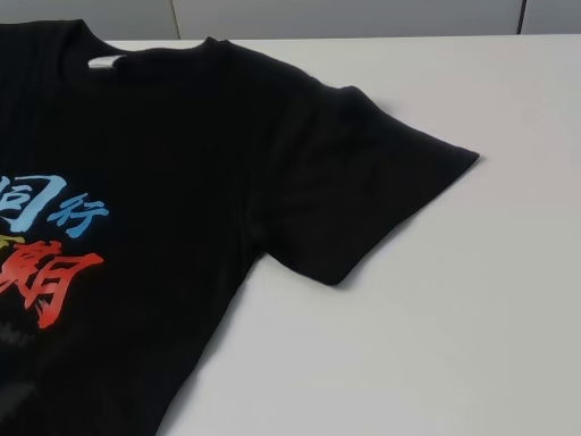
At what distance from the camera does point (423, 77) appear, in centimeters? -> approximately 60.3 cm
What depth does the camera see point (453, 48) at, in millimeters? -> approximately 629 mm
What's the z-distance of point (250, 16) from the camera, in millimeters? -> approximately 771 mm
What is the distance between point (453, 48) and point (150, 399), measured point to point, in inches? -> approximately 16.3 in
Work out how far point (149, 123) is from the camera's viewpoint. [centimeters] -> approximately 59.2 cm
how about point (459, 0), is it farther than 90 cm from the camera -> no
